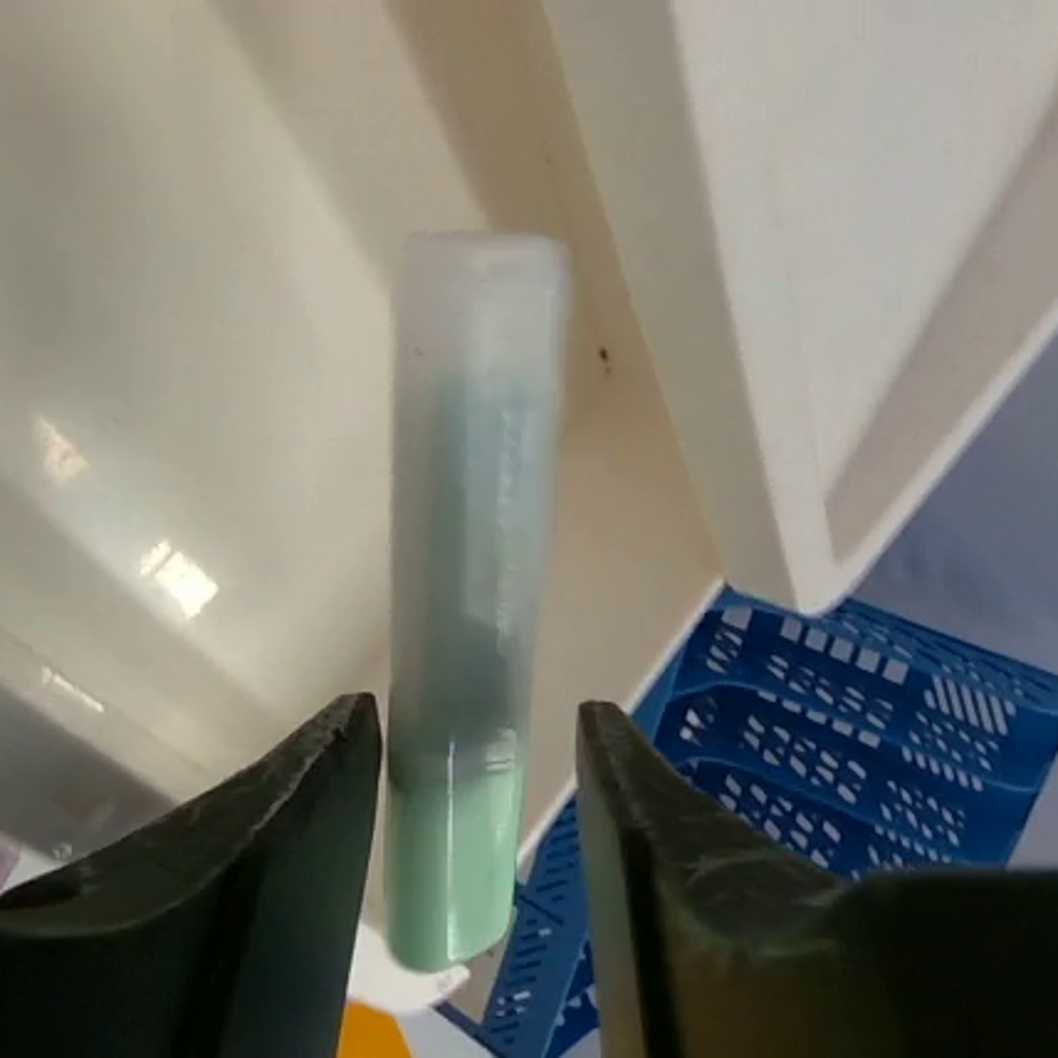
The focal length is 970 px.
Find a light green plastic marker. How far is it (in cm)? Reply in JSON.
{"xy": [473, 493], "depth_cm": 12.1}
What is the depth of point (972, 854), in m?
0.673
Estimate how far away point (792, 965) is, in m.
0.044
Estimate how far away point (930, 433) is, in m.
0.250
